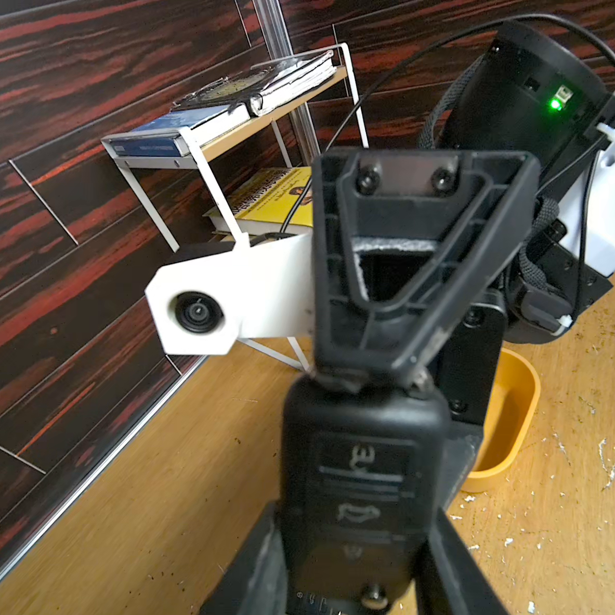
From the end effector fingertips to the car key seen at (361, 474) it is 3 centimeters.
